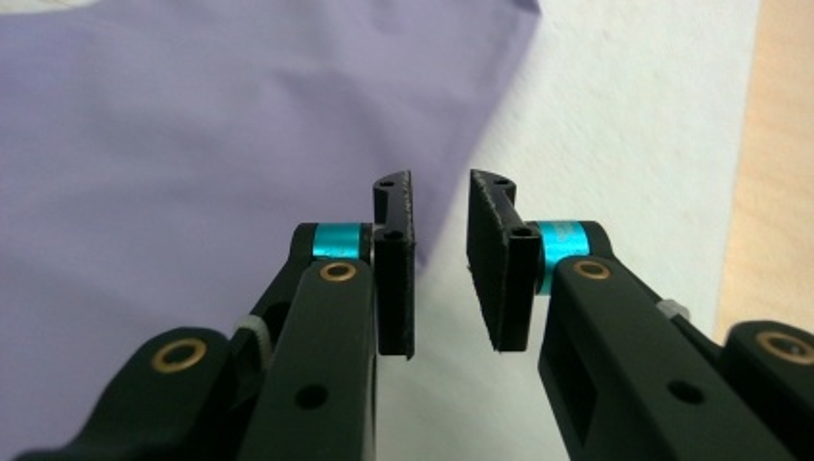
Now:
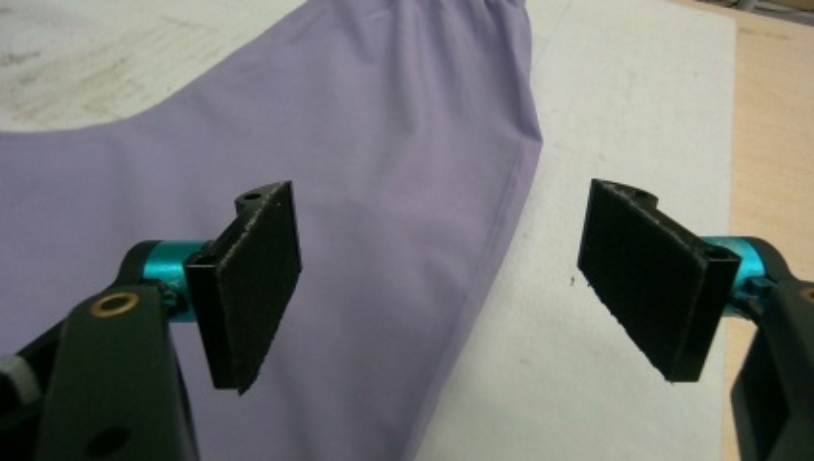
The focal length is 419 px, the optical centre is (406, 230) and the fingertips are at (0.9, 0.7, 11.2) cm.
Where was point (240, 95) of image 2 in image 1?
out of view
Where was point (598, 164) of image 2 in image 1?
[600, 43]
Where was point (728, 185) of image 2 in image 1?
[748, 64]
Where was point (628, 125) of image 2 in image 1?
[639, 2]
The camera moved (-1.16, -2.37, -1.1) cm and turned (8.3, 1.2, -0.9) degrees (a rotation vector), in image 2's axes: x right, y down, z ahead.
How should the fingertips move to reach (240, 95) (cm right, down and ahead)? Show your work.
In image 1: out of view, so can't triangulate
Estimated depth ≈ 24.2 cm
Right of the camera = (x − centre x) × depth / focal length = (240 − 406) × 24.2 / 419 = -9.6 cm
Down from the camera = (y − centre y) × depth / focal length = (95 − 230) × 24.2 / 419 = -7.8 cm
Offset = (right, down, depth) − fingertips = (-9.6, -7.8, 24.2) − (0.9, 0.7, 11.2) = (-10.5, -8.5, 13.0) cm
If I closed now, would that point be between the fingertips? no
